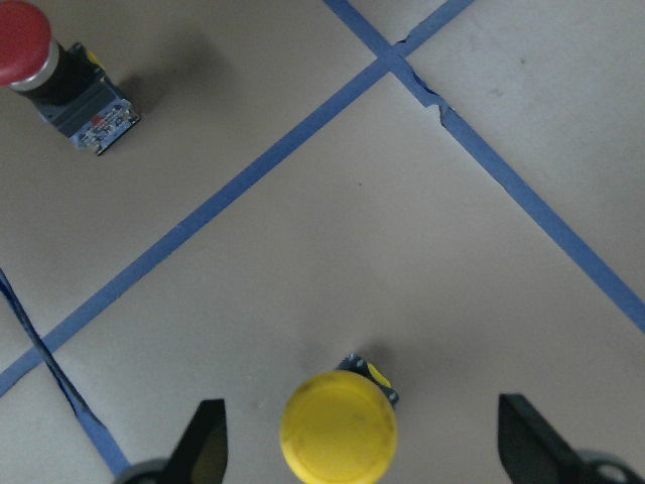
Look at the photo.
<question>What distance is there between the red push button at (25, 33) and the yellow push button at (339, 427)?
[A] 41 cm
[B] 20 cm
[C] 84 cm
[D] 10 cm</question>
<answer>B</answer>
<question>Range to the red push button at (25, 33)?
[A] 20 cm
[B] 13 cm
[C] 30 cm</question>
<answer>A</answer>
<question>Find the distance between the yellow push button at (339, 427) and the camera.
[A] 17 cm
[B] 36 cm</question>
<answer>A</answer>
